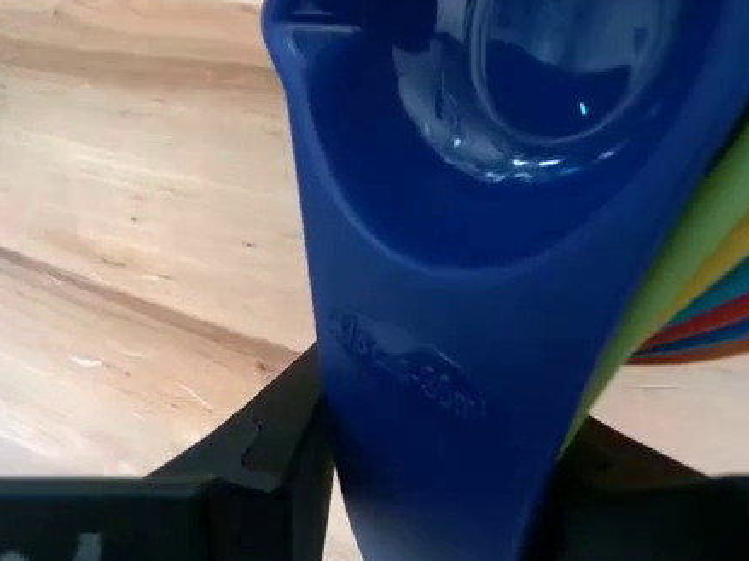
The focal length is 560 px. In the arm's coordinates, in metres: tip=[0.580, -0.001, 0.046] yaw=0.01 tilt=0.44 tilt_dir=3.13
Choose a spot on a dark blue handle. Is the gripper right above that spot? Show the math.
Dark blue handle: pixel (418, 382)
Where the gripper would land: (450, 289)
Offset right in the image ≈ 0.015 m, after correcting for the viewing angle (in raw pixels, the point is left of the landing spot)
Offset up in the image ≈ 0.018 m, after correcting for the viewing angle (in raw pixels, the point is below the landing spot)
Image right, in the arm's axes = (cos(yaw), sin(yaw)) = (cos(0.01), sin(0.01)) = (1.000, 0.010)
Image up, in the arm's axes = (-sin(yaw), cos(yaw)) = (-0.010, 1.000)
Move = offset right × image right + offset up × image up = 0.015 × (1.000, 0.010) + 0.018 × (-0.010, 1.000) = (0.015, 0.018) m
New position = tip + move = (0.580, -0.001) + (0.015, 0.018) = (0.595, 0.017) m
Distance to move = √(0.015² + 0.018²) = 0.023 m
Lined up (within 0.02 m)? 0.023 ≥ 0.02, so no
